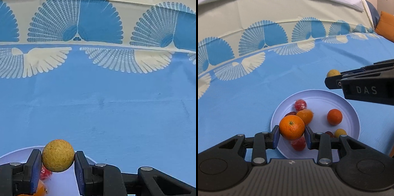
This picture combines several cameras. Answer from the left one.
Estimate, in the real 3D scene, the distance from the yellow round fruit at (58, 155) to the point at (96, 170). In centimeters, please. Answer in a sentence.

The direct distance between the yellow round fruit at (58, 155) and the point at (96, 170) works out to 4.0 cm.

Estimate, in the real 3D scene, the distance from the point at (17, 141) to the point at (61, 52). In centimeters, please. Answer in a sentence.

The direct distance between the point at (17, 141) and the point at (61, 52) works out to 31.5 cm.

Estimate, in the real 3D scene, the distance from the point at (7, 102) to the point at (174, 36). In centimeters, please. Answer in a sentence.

The direct distance between the point at (7, 102) and the point at (174, 36) works out to 53.1 cm.

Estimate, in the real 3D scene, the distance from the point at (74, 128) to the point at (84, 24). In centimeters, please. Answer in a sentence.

The direct distance between the point at (74, 128) and the point at (84, 24) works out to 34.5 cm.

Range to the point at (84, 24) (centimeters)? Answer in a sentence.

In this image, the depth of the point at (84, 24) is roughly 58.3 cm.

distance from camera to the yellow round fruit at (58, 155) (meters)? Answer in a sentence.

The estimated depth of the yellow round fruit at (58, 155) from the camera is 0.137 m.

